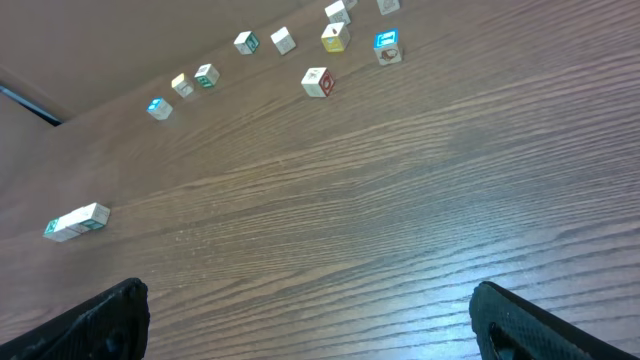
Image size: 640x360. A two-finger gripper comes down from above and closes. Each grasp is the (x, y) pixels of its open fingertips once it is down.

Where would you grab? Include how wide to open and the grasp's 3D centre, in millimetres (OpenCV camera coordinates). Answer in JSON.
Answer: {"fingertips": [[274, 53], [298, 37]], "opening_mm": 51, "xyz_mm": [-54, -235, 571]}

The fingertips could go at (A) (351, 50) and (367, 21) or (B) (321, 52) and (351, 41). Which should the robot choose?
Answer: B

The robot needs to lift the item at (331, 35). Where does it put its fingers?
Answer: [[317, 50], [359, 30]]

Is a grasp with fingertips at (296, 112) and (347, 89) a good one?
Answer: No

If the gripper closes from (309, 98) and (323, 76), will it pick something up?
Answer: Yes

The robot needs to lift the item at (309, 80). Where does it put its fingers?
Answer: [[296, 102], [346, 81]]

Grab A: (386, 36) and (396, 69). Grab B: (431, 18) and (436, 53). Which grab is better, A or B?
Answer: A

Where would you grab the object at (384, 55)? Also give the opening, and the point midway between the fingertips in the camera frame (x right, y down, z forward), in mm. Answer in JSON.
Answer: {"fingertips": [[372, 57], [410, 47]], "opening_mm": 53, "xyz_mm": [100, -170, 436]}

